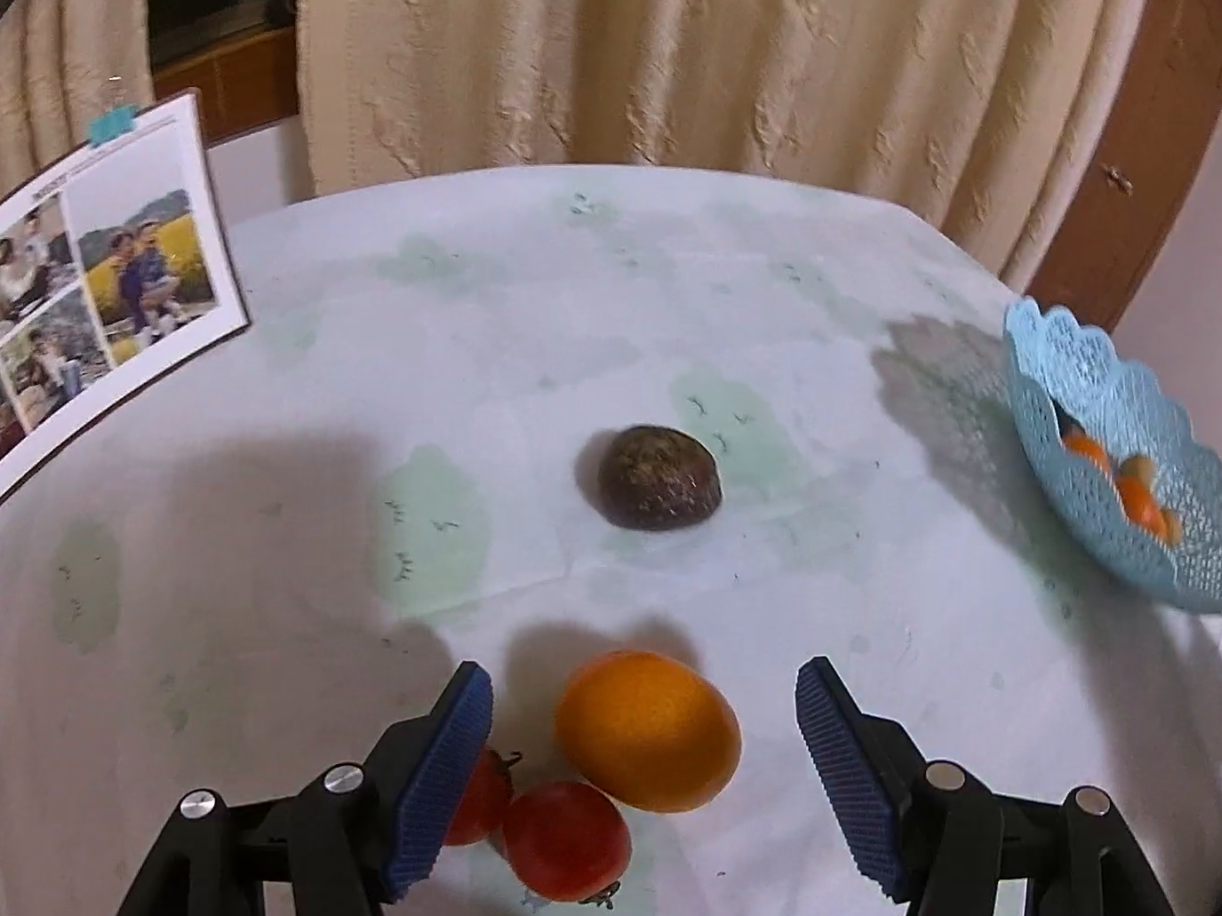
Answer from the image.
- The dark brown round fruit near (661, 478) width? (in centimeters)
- 4.0 cm.
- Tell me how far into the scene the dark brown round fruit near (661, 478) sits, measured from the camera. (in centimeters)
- 16.9 cm.
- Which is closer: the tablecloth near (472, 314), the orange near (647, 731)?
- The orange.
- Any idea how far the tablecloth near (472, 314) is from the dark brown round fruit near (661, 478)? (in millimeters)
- 142 mm.
